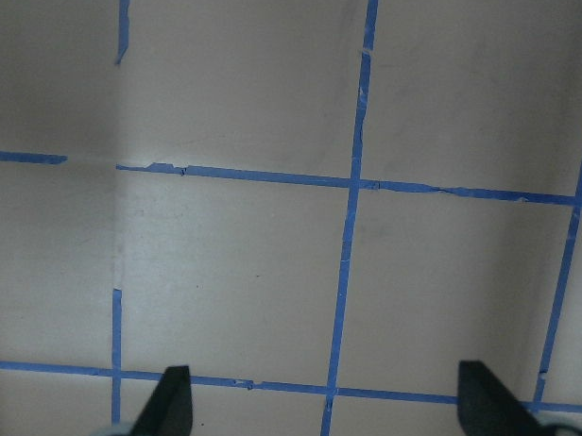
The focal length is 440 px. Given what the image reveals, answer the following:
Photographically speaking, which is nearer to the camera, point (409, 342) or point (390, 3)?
point (390, 3)

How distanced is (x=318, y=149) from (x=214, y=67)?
133mm

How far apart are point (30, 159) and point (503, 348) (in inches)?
21.69

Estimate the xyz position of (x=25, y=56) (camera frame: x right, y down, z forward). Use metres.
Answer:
(-0.266, -0.163, 0.437)

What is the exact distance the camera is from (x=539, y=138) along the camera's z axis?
0.45 metres

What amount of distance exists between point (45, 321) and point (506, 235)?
0.51 metres

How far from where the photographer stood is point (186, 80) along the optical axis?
0.44 meters

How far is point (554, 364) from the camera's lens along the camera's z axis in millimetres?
496

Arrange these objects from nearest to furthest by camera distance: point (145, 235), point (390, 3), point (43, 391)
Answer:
point (390, 3), point (145, 235), point (43, 391)

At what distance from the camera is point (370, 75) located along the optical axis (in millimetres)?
439

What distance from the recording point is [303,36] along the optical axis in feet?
1.42

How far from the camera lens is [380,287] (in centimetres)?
48.0

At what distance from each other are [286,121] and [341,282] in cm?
18.2

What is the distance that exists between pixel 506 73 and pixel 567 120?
3.16 inches

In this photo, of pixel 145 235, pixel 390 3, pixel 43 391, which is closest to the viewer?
pixel 390 3

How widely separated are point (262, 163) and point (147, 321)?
0.713 feet

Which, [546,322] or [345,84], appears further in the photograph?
[546,322]

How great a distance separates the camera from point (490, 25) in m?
0.43

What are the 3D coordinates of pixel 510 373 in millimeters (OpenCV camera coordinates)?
(249, 176, 498)

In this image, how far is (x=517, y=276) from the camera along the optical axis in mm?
477

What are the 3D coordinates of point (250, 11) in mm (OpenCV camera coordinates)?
(-39, -202, 428)

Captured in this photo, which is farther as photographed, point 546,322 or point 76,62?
point 546,322

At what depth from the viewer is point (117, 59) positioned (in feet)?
1.44
